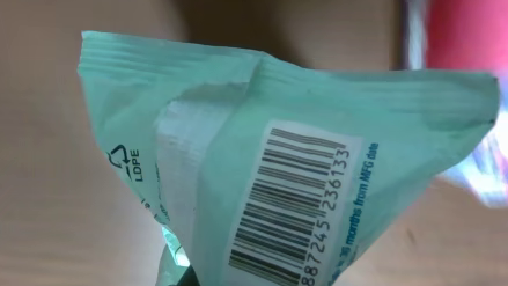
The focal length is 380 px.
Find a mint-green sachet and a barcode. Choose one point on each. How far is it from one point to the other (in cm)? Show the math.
Mint-green sachet: pixel (275, 155), depth ≈ 7.1 cm
Barcode: pixel (282, 234), depth ≈ 6.7 cm
Difference across the image ≈ 1.4 cm
Depth difference = 7.1 − 6.7 = 0.4 cm
Straight-line distance = √(difference across the image² + depth difference²) = √(1.4² + 0.4²) = 1.5 cm
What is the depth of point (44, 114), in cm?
15.2
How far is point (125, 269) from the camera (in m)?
0.189
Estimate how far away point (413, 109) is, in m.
0.078
